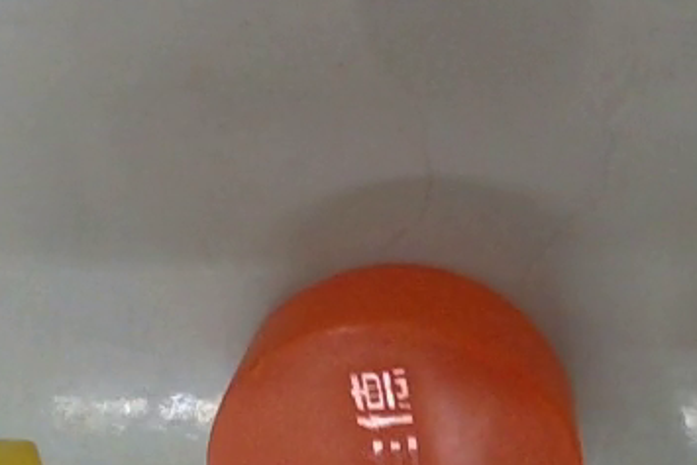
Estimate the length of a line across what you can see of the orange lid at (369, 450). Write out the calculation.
Real span ≈ 4.9 cm
Edges: (209, 450), (580, 450)
Apparent span = 580 - 209 = 371 px
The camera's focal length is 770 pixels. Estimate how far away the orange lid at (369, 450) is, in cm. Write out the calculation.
Depth = focal length * real span / apparent span = 770 * 4.9 / 371 = 10.2 cm
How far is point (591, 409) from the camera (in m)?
0.113
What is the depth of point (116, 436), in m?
0.126
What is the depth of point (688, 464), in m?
0.114
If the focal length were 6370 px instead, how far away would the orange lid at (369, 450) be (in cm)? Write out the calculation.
Depth = focal length * real span / apparent span = 6370 * 4.9 / 371 = 84.1 cm
